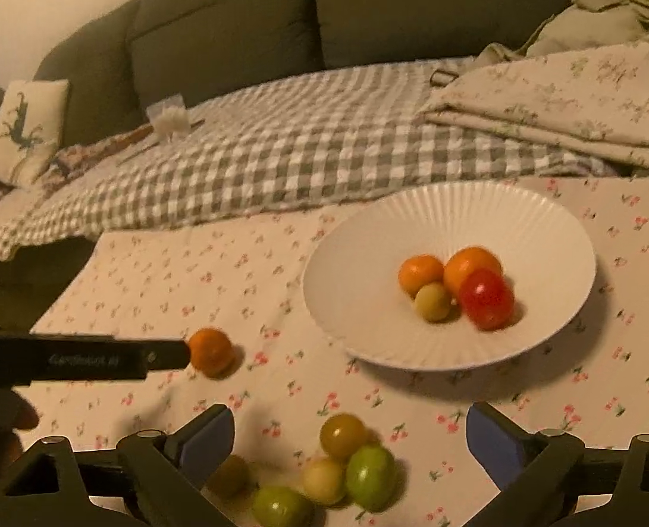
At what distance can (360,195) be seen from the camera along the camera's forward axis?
0.48 m

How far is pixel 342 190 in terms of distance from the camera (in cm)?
49.0

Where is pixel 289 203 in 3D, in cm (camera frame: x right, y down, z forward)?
(-4.1, -7.0, 51.4)

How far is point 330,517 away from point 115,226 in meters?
0.57

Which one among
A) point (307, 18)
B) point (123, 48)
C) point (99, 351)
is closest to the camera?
point (99, 351)

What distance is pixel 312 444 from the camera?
0.859 ft

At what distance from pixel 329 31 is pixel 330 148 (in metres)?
0.58

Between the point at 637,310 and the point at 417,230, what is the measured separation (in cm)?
19.6

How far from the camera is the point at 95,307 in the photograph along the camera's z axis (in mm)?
497

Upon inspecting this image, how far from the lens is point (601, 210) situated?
0.34 meters

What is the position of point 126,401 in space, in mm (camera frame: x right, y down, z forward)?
(-175, 116, 347)

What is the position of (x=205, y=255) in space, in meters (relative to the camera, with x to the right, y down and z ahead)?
(-0.140, -0.011, 0.510)

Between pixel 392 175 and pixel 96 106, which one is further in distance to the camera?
pixel 96 106

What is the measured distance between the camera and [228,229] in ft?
1.77

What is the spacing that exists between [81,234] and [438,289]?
63.7 centimetres

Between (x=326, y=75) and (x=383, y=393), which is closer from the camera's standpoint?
(x=383, y=393)

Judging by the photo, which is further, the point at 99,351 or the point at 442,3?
the point at 442,3

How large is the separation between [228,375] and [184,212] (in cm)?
31.5

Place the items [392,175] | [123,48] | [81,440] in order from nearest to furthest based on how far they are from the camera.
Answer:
[81,440] → [392,175] → [123,48]

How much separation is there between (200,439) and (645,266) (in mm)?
332

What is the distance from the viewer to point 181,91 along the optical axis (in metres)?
1.11

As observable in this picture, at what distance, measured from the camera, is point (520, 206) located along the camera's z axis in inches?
13.39

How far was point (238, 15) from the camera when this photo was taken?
0.98 metres
